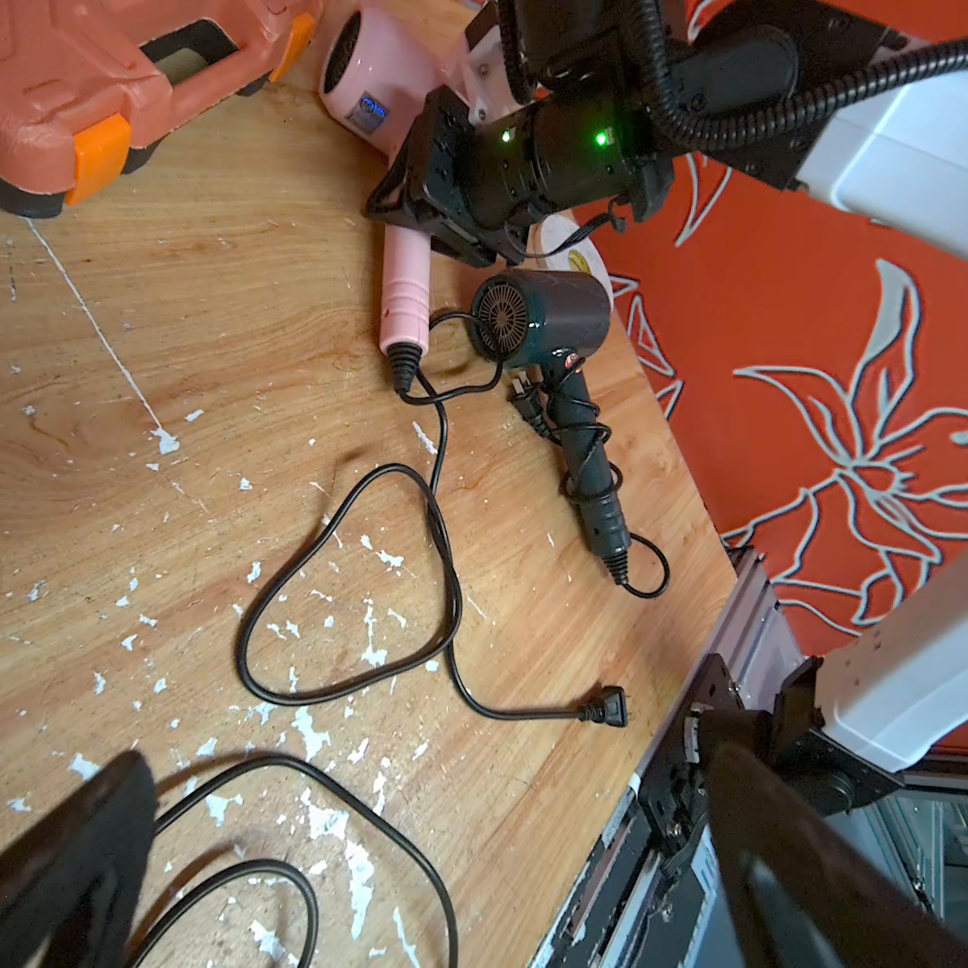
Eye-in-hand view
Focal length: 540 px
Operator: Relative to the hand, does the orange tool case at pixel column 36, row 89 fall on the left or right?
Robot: left
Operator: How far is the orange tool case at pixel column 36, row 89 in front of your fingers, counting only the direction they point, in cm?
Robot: 20.5
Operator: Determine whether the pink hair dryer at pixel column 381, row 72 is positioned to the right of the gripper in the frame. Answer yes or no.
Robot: no
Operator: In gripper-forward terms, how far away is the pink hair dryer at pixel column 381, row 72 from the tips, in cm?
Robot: 39.6
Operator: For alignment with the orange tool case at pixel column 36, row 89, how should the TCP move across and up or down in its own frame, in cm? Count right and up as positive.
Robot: [-16.2, 11.8]
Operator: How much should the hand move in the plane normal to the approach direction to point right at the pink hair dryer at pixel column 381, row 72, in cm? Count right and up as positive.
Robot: [-3.1, 14.9]
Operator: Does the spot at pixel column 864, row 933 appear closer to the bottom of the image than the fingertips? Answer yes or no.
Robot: yes
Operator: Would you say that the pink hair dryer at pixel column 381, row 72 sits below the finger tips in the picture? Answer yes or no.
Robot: no
